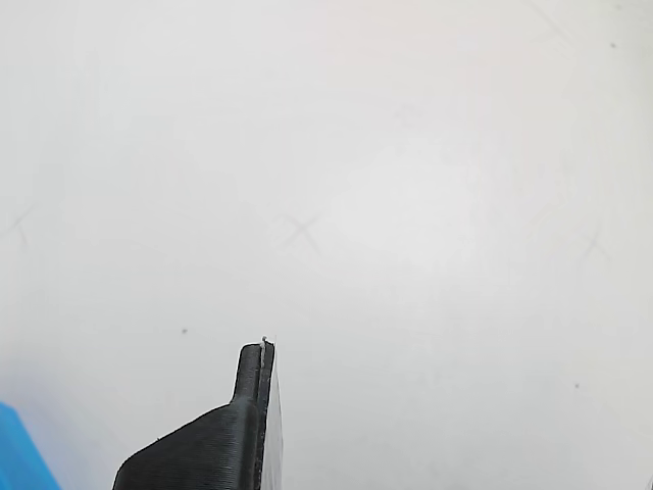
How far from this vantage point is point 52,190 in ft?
0.95

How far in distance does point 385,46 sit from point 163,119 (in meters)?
0.11

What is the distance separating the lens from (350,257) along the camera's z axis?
0.29 meters

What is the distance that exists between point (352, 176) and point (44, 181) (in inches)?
5.50

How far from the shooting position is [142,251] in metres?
0.28

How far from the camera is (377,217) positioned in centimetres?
29.6

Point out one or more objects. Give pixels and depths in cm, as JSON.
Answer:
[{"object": "blue cube", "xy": [18, 453], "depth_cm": 24.3}]

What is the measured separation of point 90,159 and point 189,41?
7.9 cm

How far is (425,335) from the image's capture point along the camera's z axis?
278 millimetres

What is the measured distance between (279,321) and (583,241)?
0.455 ft

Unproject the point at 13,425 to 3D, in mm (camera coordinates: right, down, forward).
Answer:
(-135, 72, 247)

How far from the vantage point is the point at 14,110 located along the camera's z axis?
0.30 metres

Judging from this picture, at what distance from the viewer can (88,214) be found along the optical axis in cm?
28.6

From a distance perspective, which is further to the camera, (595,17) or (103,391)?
(595,17)

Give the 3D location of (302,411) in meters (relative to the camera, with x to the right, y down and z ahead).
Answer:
(-0.016, 0.062, 0.262)

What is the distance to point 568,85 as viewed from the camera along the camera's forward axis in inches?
13.20
